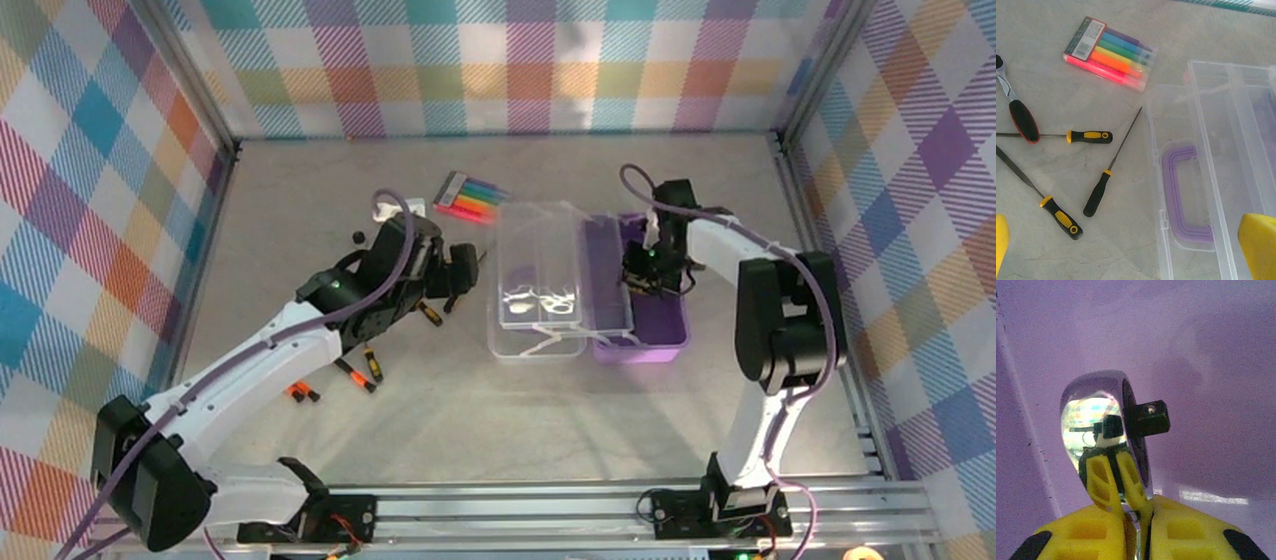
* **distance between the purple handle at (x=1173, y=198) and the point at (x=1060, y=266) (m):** 0.162
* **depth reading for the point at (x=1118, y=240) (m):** 0.275
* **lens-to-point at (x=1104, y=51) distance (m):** 0.359
